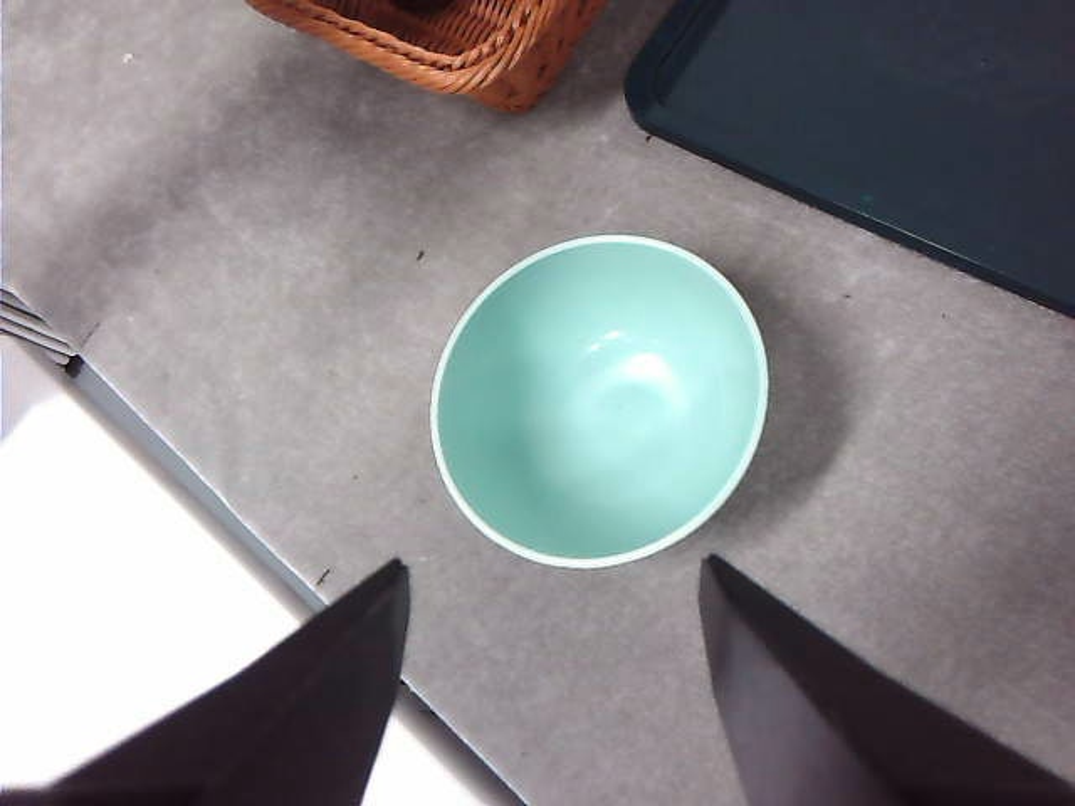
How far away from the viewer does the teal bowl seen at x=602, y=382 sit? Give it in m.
I'd estimate 0.314 m.
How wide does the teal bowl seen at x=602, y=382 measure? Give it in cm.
Around 11.8 cm, I'd say.
